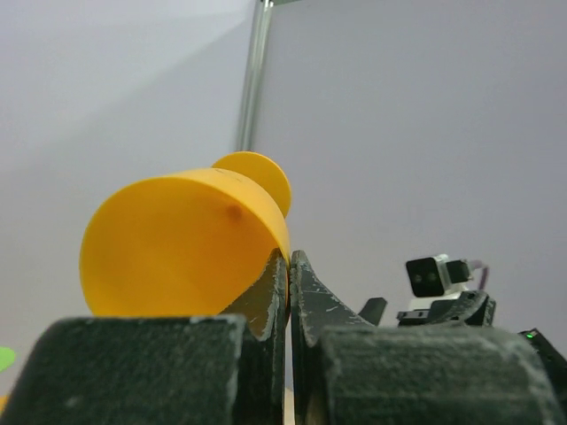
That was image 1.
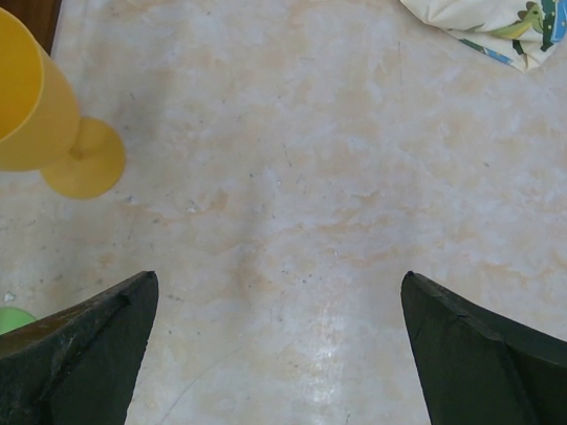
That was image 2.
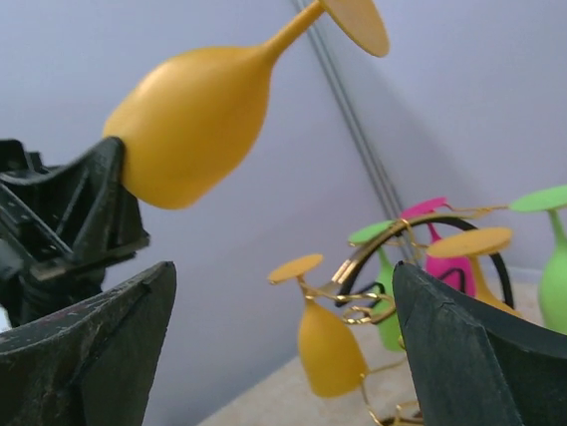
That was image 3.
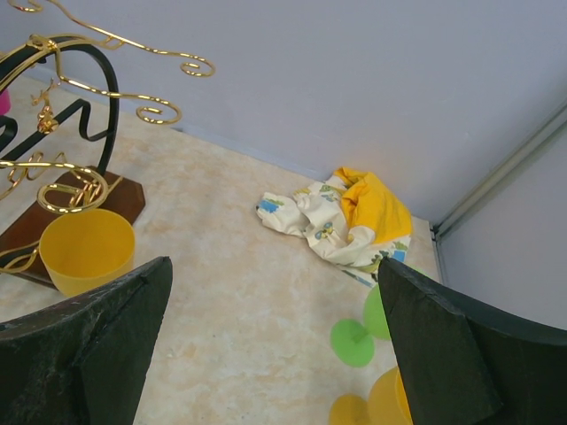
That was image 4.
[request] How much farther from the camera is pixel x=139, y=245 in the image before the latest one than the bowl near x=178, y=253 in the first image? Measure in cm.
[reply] 12.3
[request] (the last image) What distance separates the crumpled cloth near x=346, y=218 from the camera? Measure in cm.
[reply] 62.6
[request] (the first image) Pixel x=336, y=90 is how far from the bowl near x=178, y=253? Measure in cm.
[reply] 73.7
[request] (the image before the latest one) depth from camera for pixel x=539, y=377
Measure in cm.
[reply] 6.2
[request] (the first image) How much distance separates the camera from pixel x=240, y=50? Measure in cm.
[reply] 90.0
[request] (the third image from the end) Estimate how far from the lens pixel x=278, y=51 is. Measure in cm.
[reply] 40.5
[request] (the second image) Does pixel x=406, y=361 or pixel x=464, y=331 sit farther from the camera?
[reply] pixel x=406, y=361
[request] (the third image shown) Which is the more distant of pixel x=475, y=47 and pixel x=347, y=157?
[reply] pixel x=347, y=157
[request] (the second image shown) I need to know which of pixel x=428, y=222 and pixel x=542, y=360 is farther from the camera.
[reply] pixel x=428, y=222
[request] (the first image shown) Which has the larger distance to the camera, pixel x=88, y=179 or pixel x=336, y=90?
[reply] pixel x=336, y=90
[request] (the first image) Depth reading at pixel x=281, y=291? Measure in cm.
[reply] 9.9
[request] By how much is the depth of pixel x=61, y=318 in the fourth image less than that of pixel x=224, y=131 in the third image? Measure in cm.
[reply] 14.9
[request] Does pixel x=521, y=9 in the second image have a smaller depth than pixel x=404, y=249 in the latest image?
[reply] Yes.
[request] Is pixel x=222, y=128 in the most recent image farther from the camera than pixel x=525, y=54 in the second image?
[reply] Yes.
